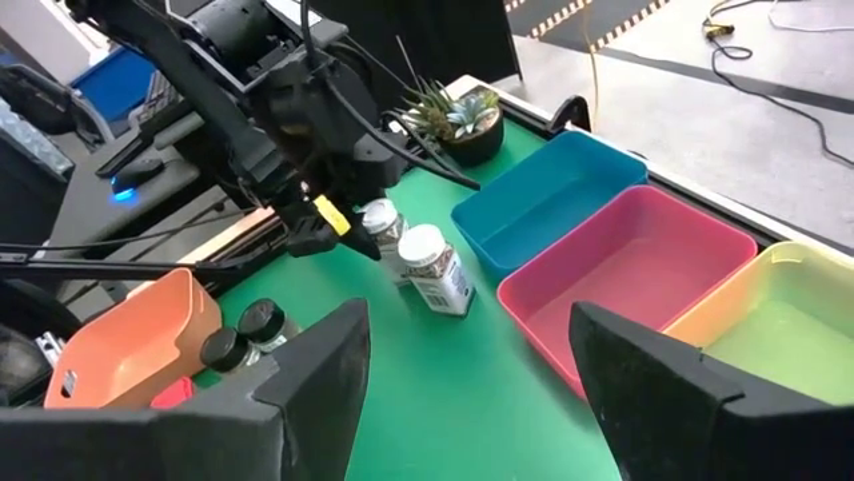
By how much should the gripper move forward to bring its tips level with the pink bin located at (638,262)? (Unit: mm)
311 mm
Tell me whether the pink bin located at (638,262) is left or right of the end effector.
right
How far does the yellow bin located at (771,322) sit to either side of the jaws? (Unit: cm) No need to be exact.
27 cm right
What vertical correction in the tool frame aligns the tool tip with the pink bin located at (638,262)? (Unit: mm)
117 mm down
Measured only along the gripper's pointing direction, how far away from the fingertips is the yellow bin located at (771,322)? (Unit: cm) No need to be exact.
21 cm
